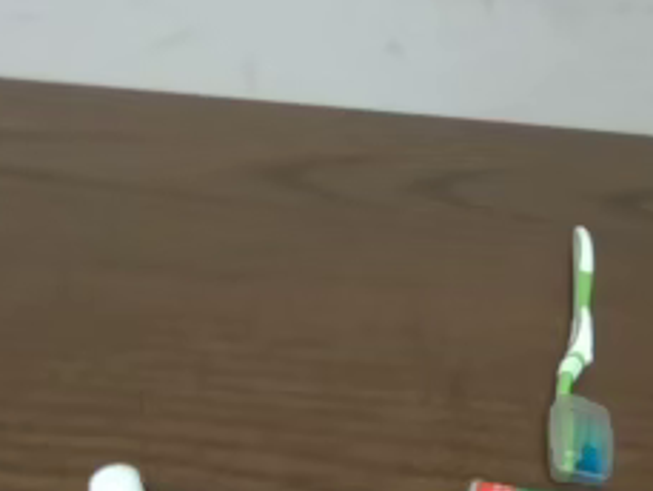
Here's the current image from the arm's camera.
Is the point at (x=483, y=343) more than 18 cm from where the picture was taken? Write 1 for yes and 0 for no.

1

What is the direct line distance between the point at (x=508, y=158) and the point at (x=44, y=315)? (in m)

About 0.287 m.

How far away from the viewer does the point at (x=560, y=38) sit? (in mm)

About 583 mm.

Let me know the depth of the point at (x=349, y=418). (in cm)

About 36.5 cm.

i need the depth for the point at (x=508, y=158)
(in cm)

About 57.1 cm.

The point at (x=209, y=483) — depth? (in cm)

About 33.6 cm.

